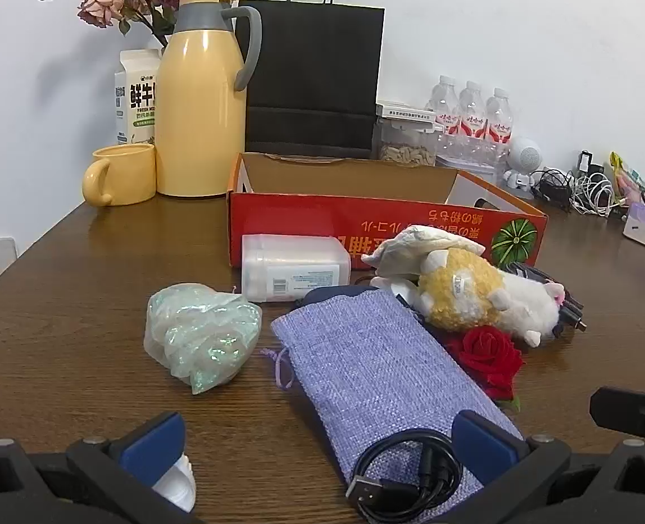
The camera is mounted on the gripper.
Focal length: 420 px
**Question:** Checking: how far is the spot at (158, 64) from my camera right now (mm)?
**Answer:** 599 mm

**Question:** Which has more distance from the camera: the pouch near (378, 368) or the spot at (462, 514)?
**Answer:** The pouch near (378, 368)

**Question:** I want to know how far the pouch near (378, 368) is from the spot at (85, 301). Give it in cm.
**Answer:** 25.2 cm

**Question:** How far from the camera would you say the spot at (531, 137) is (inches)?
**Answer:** 34.2 in

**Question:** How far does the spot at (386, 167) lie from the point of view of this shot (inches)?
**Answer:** 23.5 in

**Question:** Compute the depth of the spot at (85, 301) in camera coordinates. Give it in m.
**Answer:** 0.316 m

